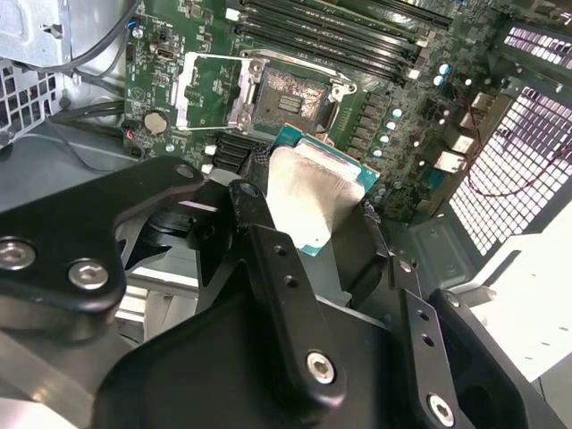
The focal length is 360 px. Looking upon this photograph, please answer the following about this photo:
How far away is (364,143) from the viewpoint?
33.4 cm

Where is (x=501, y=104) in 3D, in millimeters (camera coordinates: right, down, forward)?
(176, -88, 284)

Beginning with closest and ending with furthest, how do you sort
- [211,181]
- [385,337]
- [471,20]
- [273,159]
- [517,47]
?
1. [385,337]
2. [211,181]
3. [273,159]
4. [517,47]
5. [471,20]

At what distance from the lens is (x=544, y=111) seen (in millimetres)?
241

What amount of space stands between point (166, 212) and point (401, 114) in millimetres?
272

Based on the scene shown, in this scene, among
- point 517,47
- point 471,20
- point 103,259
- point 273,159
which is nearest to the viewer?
point 103,259

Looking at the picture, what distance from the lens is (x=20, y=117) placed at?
0.912 feet

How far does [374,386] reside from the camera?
7.1cm

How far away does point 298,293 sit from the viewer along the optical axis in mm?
76

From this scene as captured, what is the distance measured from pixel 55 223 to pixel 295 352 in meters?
0.052

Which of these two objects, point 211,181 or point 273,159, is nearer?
point 211,181

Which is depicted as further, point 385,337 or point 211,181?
point 211,181

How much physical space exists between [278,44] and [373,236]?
215 millimetres

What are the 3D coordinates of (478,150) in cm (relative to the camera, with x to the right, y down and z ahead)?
(16.4, -5.3, 29.7)

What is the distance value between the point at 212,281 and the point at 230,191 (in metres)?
0.028

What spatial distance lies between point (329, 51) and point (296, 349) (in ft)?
0.902

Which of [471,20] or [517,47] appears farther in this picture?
[471,20]

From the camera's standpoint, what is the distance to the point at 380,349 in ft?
0.266

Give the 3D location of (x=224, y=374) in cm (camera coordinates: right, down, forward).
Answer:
(-1.1, 2.9, 6.3)

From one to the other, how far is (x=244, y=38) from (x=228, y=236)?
234 millimetres

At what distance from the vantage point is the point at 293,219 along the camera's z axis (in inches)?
5.63

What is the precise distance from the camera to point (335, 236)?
0.150 metres

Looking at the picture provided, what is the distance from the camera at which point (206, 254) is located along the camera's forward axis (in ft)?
0.354
